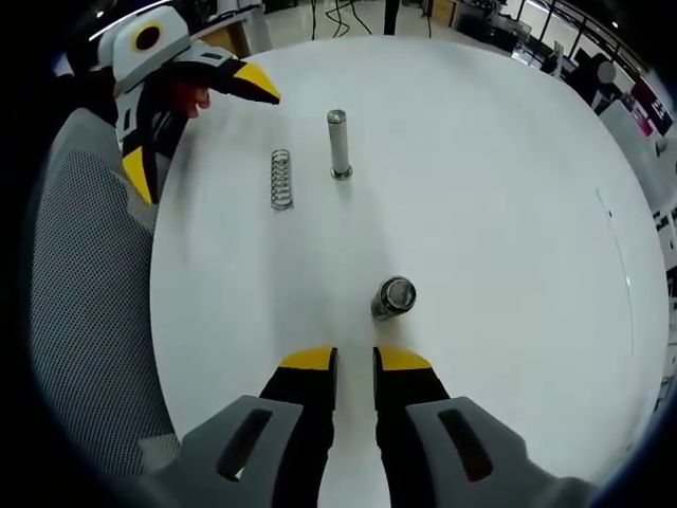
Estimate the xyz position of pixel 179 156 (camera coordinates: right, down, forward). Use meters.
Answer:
(-0.205, -0.115, 0.200)

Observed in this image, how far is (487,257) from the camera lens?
0.471ft

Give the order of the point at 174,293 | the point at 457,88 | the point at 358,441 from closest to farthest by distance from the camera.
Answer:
the point at 358,441 → the point at 174,293 → the point at 457,88

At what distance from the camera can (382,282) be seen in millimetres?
142

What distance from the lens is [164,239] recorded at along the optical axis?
16.1 cm

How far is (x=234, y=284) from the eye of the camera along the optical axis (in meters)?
0.14

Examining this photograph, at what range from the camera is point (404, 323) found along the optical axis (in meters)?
0.13

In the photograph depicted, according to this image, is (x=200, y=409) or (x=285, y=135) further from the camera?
(x=285, y=135)

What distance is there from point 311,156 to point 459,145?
14.3 centimetres

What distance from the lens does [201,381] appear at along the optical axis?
4.69 inches

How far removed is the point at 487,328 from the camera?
12.6cm

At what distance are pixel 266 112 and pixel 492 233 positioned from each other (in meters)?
0.26

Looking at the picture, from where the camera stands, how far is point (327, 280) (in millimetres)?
143

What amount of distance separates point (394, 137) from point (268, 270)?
0.521ft

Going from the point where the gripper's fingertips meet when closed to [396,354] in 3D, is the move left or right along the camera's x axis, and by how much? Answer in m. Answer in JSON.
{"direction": "right", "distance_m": 0.019}

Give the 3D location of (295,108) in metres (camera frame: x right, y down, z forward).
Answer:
(-0.056, -0.157, 0.209)

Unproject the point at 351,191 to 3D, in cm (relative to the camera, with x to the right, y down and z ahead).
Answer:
(0.4, -4.5, 16.6)

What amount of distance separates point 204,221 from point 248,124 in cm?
12.4

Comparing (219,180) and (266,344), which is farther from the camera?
(219,180)

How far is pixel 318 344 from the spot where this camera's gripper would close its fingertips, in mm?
22

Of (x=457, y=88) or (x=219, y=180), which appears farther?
(x=457, y=88)

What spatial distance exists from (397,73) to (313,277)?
29.4 centimetres

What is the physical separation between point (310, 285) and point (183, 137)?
27.3 centimetres

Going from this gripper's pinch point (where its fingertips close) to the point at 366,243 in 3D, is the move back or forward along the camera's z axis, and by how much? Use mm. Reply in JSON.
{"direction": "forward", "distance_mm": 26}

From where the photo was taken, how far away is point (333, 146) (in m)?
0.14

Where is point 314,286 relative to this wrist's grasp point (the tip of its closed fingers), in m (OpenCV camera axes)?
(-0.024, -0.039, 0.017)

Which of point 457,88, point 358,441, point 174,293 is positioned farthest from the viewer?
point 457,88
